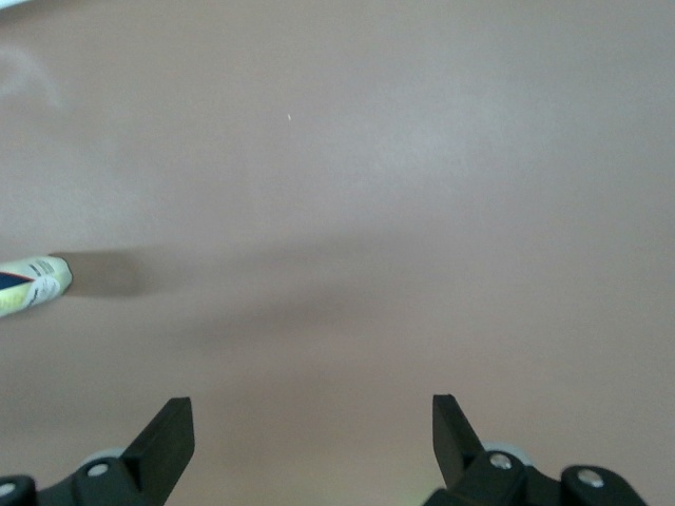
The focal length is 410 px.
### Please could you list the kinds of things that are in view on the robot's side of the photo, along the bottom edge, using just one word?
Gripper

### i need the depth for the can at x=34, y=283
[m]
roughly 0.591m

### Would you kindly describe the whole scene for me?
A plain, smooth, beige-grey surface fills most of the view, with soft reflections and a shadow across it. The end of a pale green and white object with a dark blue patch comes in from the left edge. Two black gripper fingers with silver-coloured screws reach in from the bottom corners.

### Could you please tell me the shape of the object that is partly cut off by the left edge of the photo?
Roughly cylindrical, with a rounded end

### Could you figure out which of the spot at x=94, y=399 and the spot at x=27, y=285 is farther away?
the spot at x=94, y=399

